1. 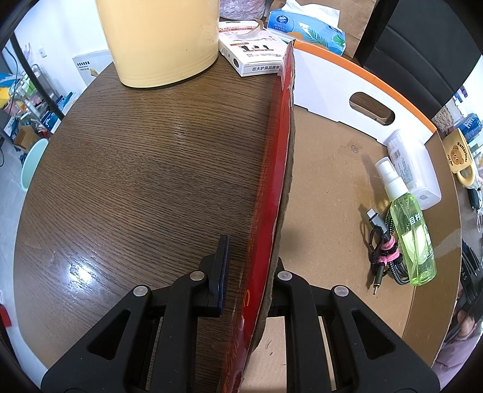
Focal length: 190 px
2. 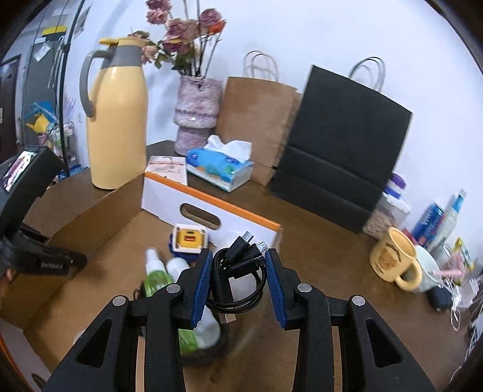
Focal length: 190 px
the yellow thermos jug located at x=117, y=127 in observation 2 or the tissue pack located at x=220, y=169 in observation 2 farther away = the tissue pack
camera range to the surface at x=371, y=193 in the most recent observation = 34.2 cm
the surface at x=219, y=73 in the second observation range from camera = 46.2 cm
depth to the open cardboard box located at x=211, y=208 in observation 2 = 25.3 cm
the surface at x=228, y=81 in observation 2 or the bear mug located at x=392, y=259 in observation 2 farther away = the surface at x=228, y=81 in observation 2
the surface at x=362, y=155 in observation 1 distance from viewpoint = 17.0 cm
